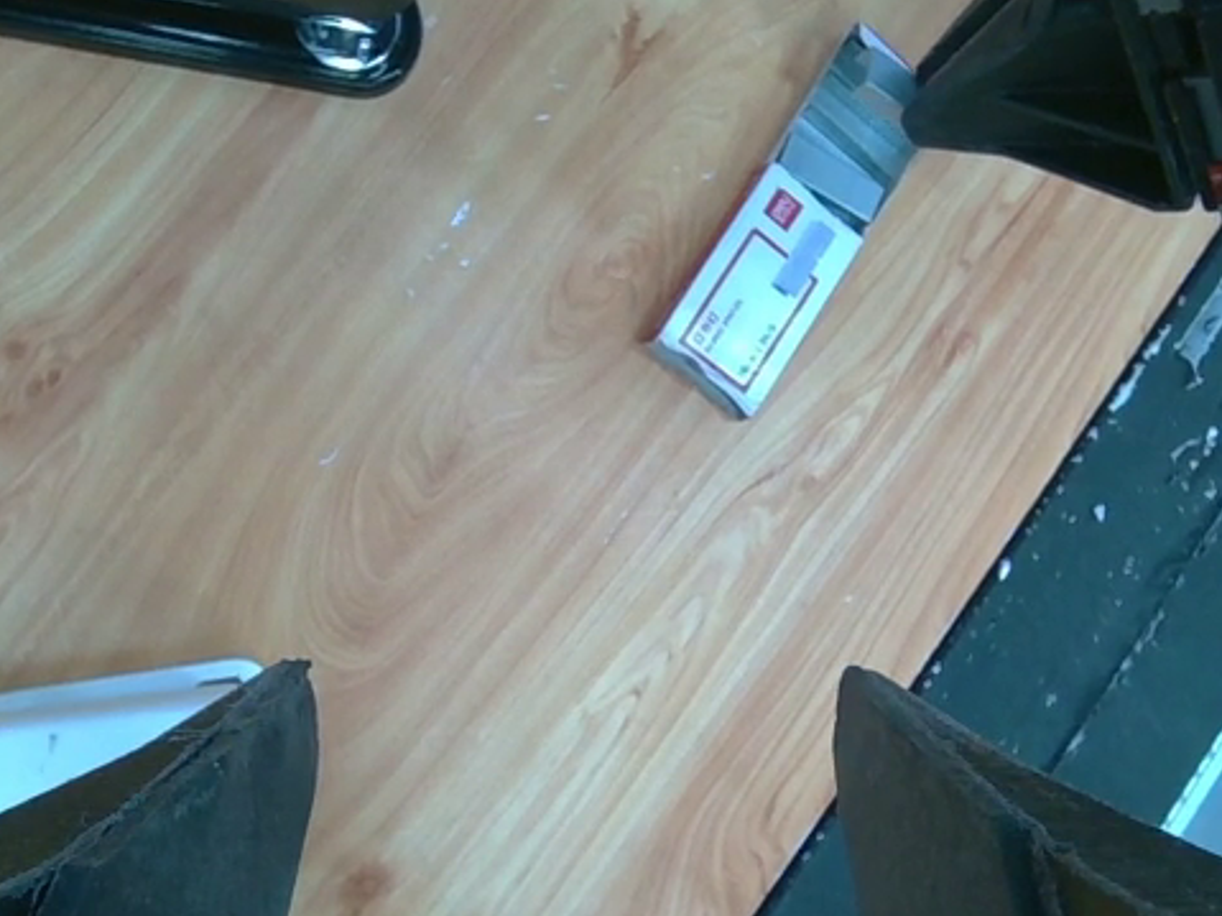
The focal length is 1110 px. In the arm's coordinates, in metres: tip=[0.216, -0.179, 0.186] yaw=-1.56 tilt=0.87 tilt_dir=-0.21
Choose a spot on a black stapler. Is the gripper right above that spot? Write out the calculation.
Black stapler: at (207, 19)
Where the gripper would land: (415, 587)
Error right in the picture ≈ -0.057 m
Error up in the picture ≈ 0.150 m
Picture right, in the arm's axes = (cos(yaw), sin(yaw)) = (cos(-1.56), sin(-1.56)) = (0.011, -1.000)
Picture up, in the arm's axes = (-sin(yaw), cos(yaw)) = (1.000, 0.011)
Move = error right * picture right + error up * picture up = -0.057 * (0.011, -1.000) + 0.150 * (1.000, 0.011) = (0.149, 0.059) m
Target = tip + move = (0.216, -0.179) + (0.149, 0.059) = (0.365, -0.120) m
Distance to move = sqrt(0.149^2 + 0.059^2) = 0.160 m
Lined up (within 0.02 m)? 0.160 >= 0.02, so no
